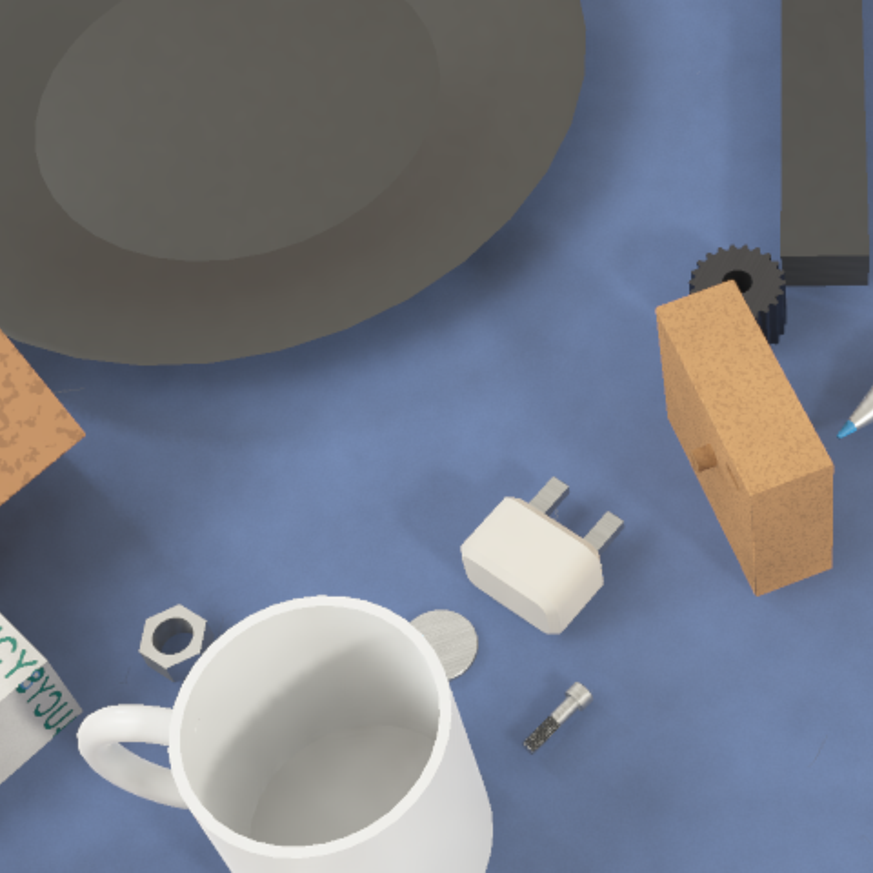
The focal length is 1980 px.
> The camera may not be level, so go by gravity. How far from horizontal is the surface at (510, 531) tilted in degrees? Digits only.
0
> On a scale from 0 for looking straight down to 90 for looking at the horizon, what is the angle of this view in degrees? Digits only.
35
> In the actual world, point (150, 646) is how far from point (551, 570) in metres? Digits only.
0.127
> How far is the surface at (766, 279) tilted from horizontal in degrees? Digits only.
1
